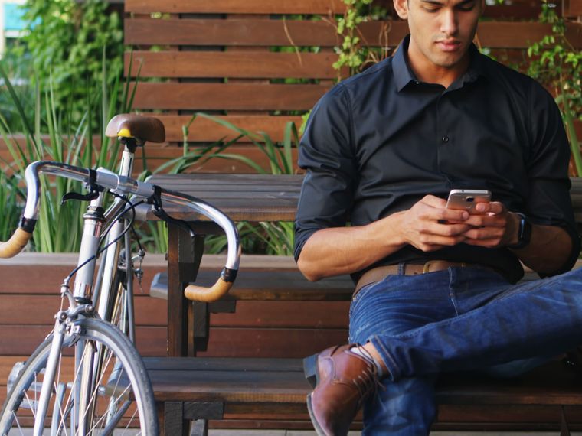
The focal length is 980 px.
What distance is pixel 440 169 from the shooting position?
2.59 meters

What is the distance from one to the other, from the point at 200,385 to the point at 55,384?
1.09 ft

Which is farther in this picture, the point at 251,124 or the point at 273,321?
the point at 251,124

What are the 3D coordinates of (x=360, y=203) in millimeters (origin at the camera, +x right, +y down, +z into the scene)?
(190, -41, 2669)

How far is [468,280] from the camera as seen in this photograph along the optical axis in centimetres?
250

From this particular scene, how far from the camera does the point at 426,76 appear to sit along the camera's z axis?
2689 millimetres

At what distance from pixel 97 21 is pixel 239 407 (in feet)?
18.4

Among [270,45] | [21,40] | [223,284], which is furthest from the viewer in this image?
[21,40]

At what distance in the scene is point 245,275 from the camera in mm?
3515

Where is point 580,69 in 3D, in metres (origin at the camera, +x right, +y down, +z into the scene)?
(1.50, -0.77, 5.02)

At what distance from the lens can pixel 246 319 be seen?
3.71m

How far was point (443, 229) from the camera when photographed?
7.54 ft

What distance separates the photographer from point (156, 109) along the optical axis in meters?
5.43

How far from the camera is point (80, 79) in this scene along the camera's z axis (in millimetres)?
7328

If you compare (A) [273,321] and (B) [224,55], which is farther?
(B) [224,55]

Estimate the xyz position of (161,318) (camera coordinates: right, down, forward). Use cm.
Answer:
(-49, 38, 371)

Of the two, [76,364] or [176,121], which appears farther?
[176,121]

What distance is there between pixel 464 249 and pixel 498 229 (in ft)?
0.58

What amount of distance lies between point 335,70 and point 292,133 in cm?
46

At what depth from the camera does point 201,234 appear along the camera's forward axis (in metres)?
2.88

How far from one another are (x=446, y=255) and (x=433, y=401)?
0.47m

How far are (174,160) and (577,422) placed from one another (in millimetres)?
2066

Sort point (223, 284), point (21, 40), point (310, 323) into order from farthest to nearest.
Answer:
point (21, 40), point (310, 323), point (223, 284)
